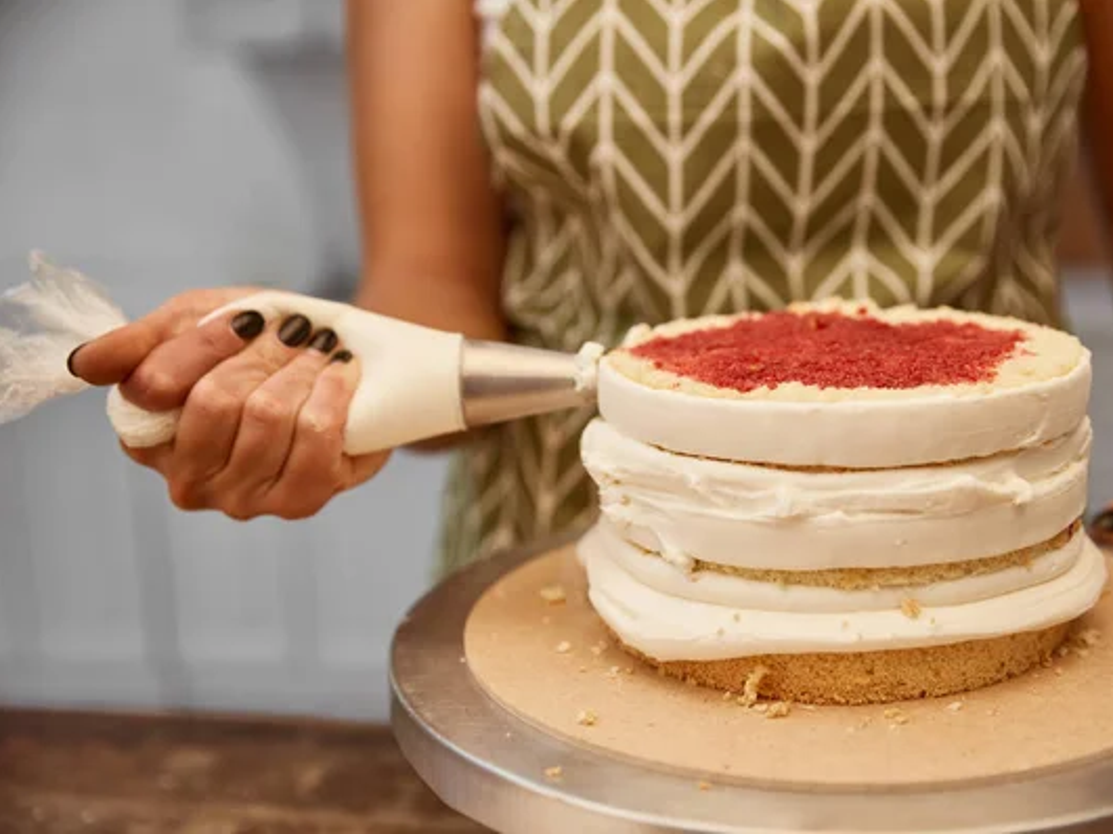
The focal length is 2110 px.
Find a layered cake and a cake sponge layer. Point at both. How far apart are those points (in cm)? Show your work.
Layered cake: at (843, 499), depth: about 66.4 cm
Cake sponge layer: at (852, 411), depth: about 65.8 cm
Offset across the image: about 2.8 cm
Depth offset = 66.4 - 65.8 = 0.6 cm
Distance = sqrt(offset across the image^2 + depth offset^2) = sqrt(2.8^2 + 0.6^2) = 2.9 cm
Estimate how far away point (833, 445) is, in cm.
66.1
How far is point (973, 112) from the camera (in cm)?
87.6
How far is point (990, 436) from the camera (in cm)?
67.1
